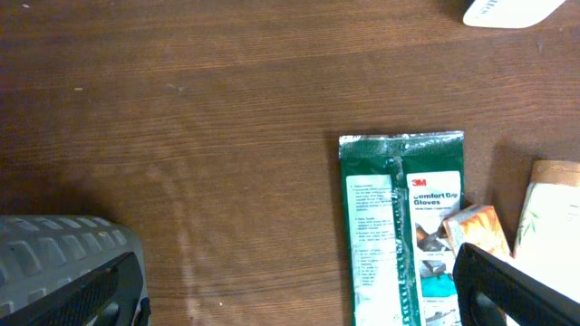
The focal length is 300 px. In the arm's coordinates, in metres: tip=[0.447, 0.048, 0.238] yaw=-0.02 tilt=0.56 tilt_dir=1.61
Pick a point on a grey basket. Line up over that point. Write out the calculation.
Grey basket: pixel (55, 247)
Going straight down, the gripper lands at: (297, 215)
Error right in the picture ≈ -0.182 m
Error up in the picture ≈ -0.019 m
Picture right, in the arm's axes = (cos(yaw), sin(yaw)) = (cos(-0.02), sin(-0.02)) = (1.000, -0.020)
Picture up, in the arm's axes = (-sin(yaw), cos(yaw)) = (0.020, 1.000)
Move = error right × picture right + error up × picture up = -0.182 × (1.000, -0.020) + (-0.019) × (0.020, 1.000) = (-0.182, -0.015) m
Target = tip + move = (0.447, 0.048) + (-0.182, -0.015) = (0.265, 0.033) m
Length of the move = √((-0.182)² + (-0.015)²) = 0.183 m
Lined up before the move (within 0.02 m)? 0.183 ≥ 0.02, so no
